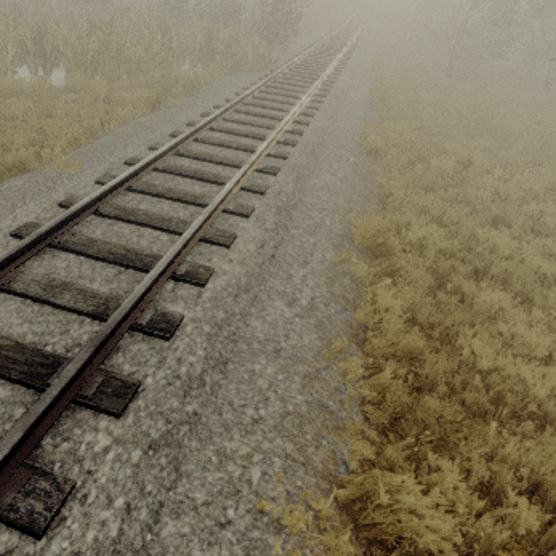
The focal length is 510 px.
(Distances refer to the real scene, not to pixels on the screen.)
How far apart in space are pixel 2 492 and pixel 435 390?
12.9ft

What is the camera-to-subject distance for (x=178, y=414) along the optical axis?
414 cm

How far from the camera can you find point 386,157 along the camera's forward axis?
40.3 ft

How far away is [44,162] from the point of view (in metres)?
9.03

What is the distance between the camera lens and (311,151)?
11168mm

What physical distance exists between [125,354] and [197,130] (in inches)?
282

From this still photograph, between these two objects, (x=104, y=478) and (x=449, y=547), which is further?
(x=449, y=547)

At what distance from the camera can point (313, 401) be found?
4784 mm

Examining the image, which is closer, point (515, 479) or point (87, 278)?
point (515, 479)

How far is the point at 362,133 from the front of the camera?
42.3 feet

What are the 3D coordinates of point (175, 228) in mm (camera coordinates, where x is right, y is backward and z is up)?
(-1391, -6682, 677)

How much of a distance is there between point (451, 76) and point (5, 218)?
25.6m

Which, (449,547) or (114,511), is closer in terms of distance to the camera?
(114,511)

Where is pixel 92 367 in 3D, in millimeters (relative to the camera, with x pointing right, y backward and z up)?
(-1573, -4178, -743)

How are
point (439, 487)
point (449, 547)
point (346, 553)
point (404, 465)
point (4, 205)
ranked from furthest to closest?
1. point (4, 205)
2. point (404, 465)
3. point (439, 487)
4. point (449, 547)
5. point (346, 553)

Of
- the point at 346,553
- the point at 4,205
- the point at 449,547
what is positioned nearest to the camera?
the point at 346,553

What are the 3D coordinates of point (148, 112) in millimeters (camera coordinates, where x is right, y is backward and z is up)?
(-3505, -13171, 4437)

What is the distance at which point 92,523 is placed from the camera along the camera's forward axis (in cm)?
318

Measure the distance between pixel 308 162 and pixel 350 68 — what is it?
1504 centimetres

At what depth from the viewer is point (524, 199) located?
11.7m

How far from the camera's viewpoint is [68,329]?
183 inches

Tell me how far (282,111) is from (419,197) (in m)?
5.21

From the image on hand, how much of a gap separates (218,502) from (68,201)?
485cm
